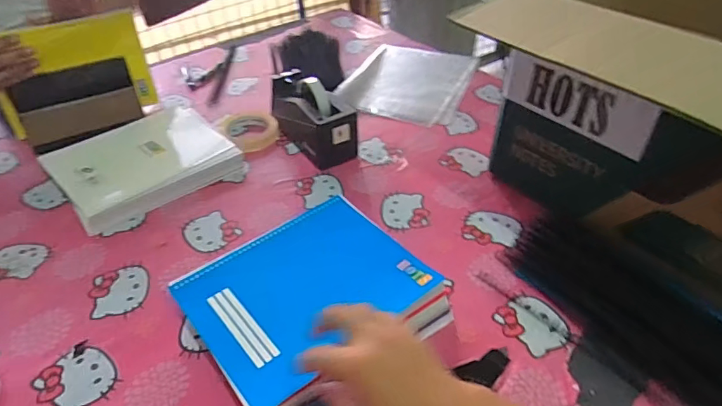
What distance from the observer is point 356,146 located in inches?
33.31

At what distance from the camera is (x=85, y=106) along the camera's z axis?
913 millimetres

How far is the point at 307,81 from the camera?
813 millimetres

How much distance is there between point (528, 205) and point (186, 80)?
77.2 cm

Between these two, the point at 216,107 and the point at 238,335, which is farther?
the point at 216,107

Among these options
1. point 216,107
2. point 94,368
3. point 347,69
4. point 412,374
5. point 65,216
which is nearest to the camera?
point 412,374

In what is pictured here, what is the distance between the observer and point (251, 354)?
0.49m

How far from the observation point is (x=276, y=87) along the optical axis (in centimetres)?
89.6

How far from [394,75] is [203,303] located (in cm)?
70.8

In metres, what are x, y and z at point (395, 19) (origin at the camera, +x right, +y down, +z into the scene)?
(0.166, -0.878, 2.324)

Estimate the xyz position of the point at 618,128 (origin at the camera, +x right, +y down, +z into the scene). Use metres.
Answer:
(0.315, -0.091, 0.593)

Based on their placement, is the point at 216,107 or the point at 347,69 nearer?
the point at 216,107

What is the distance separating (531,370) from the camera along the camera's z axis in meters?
0.54

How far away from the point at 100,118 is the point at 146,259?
413 millimetres

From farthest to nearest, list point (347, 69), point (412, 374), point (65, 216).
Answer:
point (347, 69)
point (65, 216)
point (412, 374)

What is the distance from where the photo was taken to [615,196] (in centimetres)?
62.7

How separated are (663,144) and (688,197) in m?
0.07

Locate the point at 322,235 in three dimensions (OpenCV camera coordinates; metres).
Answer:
(-0.049, 0.041, 0.624)

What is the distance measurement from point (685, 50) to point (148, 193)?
75.0 centimetres

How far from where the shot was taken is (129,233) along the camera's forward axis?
716 millimetres

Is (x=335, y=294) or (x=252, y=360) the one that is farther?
(x=335, y=294)

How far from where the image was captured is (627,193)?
612 millimetres

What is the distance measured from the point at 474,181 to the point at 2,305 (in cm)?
68.8
